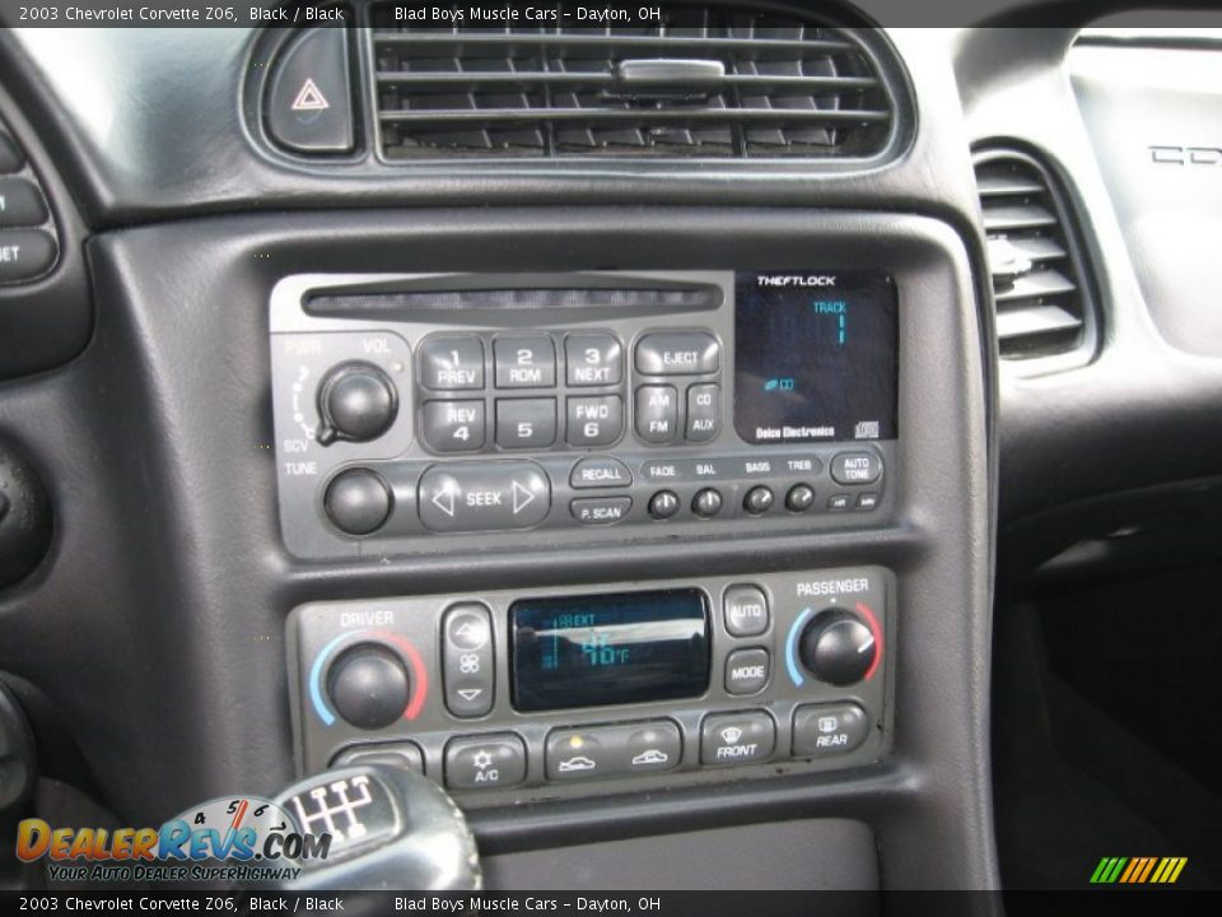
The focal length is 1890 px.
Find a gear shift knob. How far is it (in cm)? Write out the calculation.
Pixel: (382, 832)
Endpoints: (278, 804), (476, 852)
Size in pixels = √((476 - 278)² + (852 - 804)²) = 204 px
Actual size ≈ 5.4 cm
Depth = focal length × actual size / size in pixels = 1890 × 5.4 / 204 = 50.0 cm
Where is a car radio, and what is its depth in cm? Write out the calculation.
Pixel: (582, 408)
Endpoints: (276, 418), (892, 398)
Size in pixels = √((892 - 276)² + (418 - 398)²) = 616 px
Actual size ≈ 19.2 cm
Depth = focal length × actual size / size in pixels = 1890 × 19.2 / 616 = 58.9 cm
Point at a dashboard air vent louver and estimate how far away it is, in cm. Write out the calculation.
Pixel: (1031, 259)
Endpoints: (1006, 152), (1054, 353)
Size in pixels = √((1054 - 1006)² + (353 - 152)²) = 207 px
Actual size ≈ 8.1 cm
Depth = focal length × actual size / size in pixels = 1890 × 8.1 / 207 = 74.0 cm
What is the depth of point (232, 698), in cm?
58.1
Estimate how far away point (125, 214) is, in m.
0.557
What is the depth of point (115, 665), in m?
0.606
